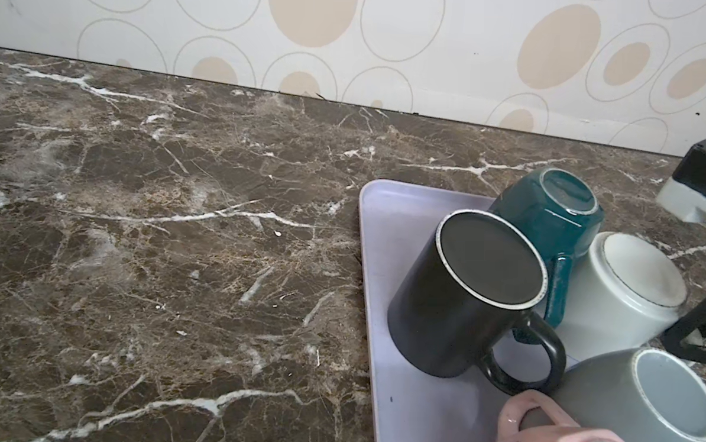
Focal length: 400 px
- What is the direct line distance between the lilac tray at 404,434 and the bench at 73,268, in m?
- approximately 0.275 m
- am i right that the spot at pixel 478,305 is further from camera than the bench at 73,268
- no
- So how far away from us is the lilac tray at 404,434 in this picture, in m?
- approximately 0.274 m
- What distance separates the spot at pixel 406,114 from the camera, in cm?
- approximately 55.7 cm
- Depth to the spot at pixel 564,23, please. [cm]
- approximately 55.0 cm
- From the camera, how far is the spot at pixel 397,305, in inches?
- approximately 12.2 in
